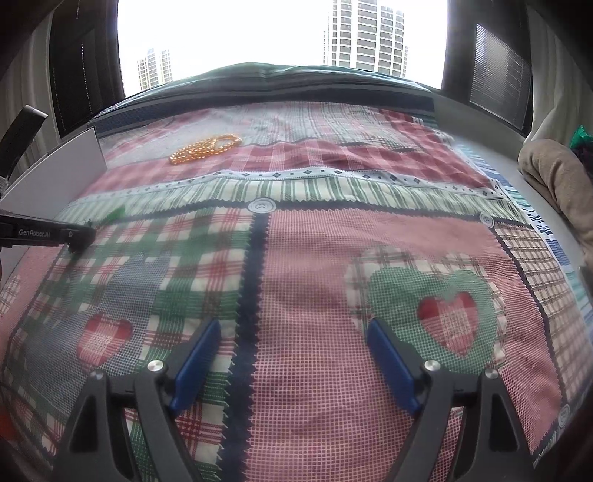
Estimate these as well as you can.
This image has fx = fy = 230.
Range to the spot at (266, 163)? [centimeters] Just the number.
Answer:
25.4
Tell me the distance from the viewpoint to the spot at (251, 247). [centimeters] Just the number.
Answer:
15.1
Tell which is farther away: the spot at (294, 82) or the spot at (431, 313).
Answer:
spot at (294, 82)
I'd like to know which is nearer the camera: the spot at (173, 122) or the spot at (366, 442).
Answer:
spot at (366, 442)
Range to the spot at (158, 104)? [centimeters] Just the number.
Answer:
49.2
